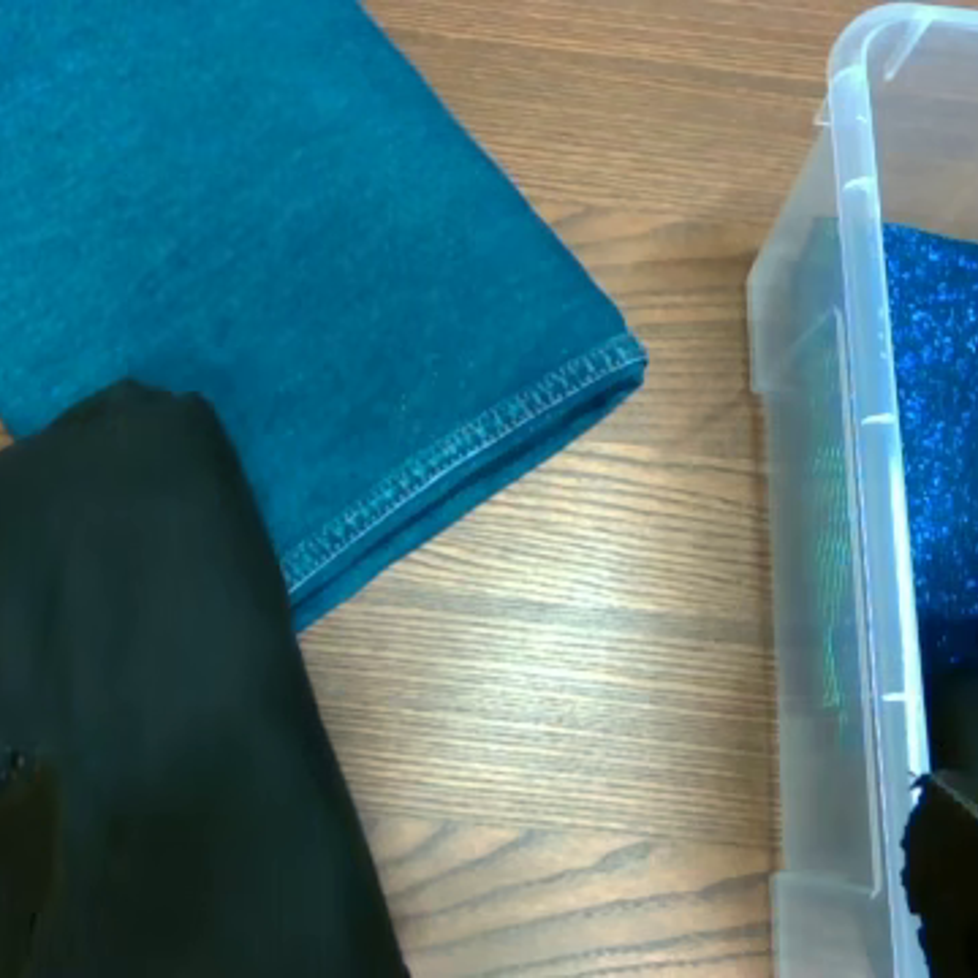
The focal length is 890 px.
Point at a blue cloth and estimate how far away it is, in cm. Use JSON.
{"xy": [169, 191], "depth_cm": 35.2}
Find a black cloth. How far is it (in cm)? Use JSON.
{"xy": [91, 650], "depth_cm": 28.8}
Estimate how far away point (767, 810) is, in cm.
35.6
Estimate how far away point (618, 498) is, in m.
0.387
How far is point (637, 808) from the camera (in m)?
0.352
